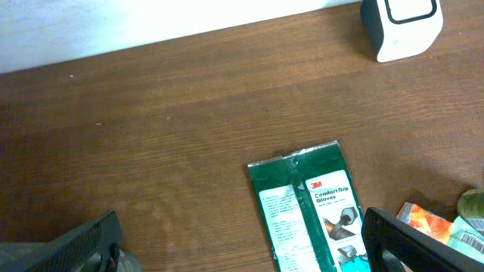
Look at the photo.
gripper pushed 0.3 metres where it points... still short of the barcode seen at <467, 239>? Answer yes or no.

No

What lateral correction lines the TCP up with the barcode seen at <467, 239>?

281 millimetres right

